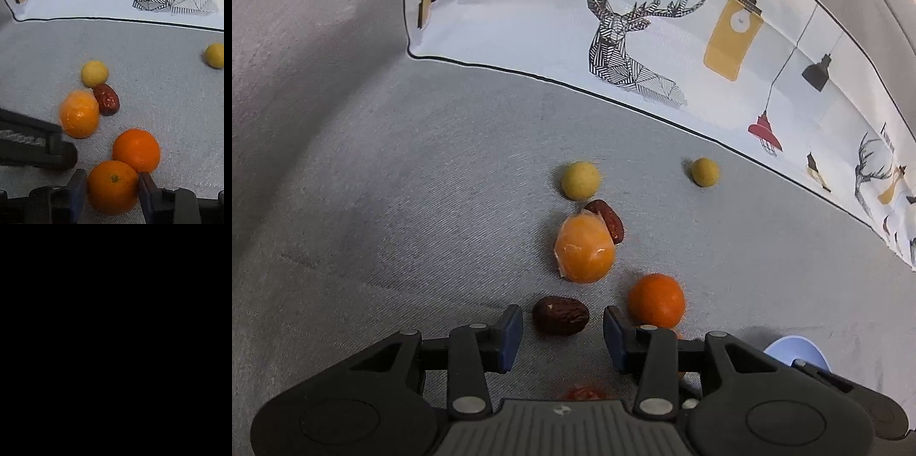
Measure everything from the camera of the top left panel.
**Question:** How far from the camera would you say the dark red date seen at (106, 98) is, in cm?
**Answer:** 23.3 cm or so.

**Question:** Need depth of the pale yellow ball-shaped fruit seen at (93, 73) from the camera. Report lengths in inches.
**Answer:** 9.8 in.

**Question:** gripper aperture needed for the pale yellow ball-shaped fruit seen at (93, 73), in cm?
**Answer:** About 2.9 cm.

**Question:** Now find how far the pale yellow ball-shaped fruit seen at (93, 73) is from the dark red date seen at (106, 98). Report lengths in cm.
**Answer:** It's about 3.2 cm.

